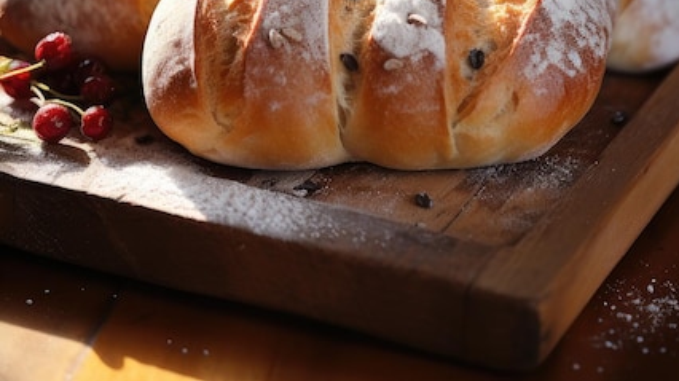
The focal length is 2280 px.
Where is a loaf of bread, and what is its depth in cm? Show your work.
Location: (381, 40)
Opposite edges: (145, 59), (611, 24)
Apparent size = sqrt((611 - 145)**2 + (59 - 24)**2) = 467 px
Actual size ~ 19.2 cm
Depth = focal length * actual size / apparent size = 2280 * 19.2 / 467 = 93.7 cm
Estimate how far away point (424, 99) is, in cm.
92.7
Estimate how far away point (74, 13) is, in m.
0.993
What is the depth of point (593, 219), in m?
0.908
